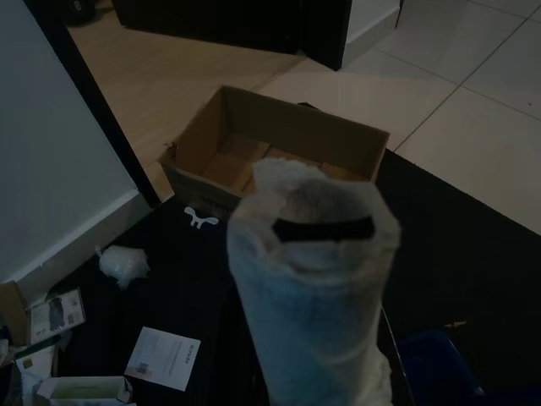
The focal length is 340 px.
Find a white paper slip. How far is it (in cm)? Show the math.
Pixel: (162, 359)
Opposite edges: (133, 349), (192, 366)
Span in pixels = sqrt((192 - 133)**2 + (366 - 349)**2) = 61 px
Physical span ~ 12.4 cm
Depth = focal length * physical span / span in pixels = 340 * 12.4 / 61 = 69.1 cm
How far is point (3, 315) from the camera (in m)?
0.663
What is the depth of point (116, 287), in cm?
73.6
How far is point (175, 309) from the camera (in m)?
0.714
